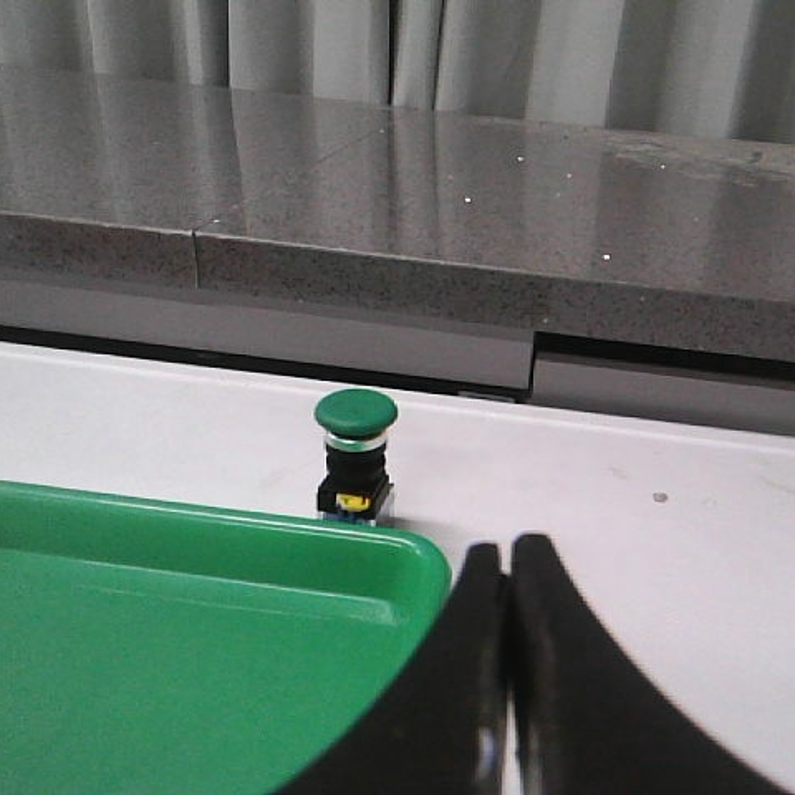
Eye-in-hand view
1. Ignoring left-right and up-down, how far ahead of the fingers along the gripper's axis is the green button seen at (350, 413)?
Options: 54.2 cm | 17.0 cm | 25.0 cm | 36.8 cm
25.0 cm
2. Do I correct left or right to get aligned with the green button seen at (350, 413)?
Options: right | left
left
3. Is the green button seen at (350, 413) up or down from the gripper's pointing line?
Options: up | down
down
